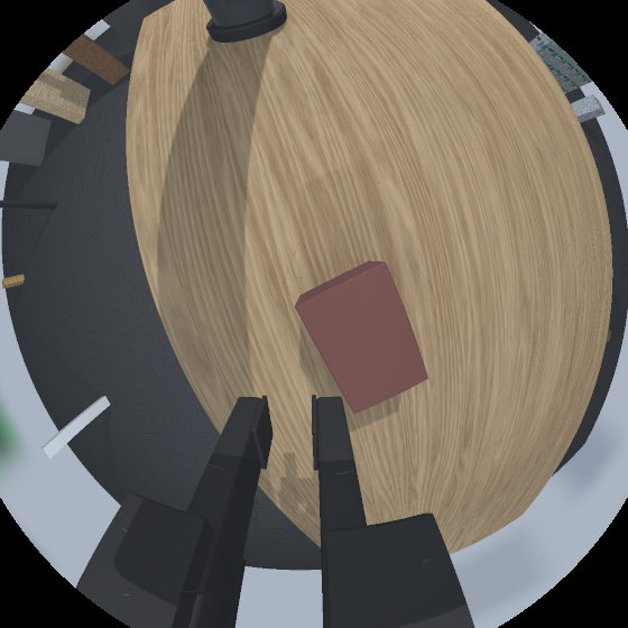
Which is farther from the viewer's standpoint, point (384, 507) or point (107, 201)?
point (107, 201)

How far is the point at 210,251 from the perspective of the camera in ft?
0.518

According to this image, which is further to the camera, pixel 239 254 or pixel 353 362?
pixel 239 254

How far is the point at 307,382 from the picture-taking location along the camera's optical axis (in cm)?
18.3

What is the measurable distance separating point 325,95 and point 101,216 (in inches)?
61.86

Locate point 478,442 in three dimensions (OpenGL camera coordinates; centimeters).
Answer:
(21.4, -16.7, -20.6)

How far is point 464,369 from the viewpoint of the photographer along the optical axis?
179 millimetres

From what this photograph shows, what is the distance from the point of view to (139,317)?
1.009m

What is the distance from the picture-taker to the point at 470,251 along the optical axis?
0.503 feet

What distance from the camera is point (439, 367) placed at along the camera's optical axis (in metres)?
0.178

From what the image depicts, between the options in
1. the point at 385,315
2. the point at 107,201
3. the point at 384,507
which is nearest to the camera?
the point at 385,315

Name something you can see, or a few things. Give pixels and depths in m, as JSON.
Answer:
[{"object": "block", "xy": [363, 334], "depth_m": 0.127}]

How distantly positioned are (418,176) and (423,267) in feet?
0.241

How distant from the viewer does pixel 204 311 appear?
169 millimetres

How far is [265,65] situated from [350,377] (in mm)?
276

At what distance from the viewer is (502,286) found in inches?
6.26

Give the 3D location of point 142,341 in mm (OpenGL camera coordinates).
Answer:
(-990, -159, -1043)

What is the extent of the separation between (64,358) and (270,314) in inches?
97.86
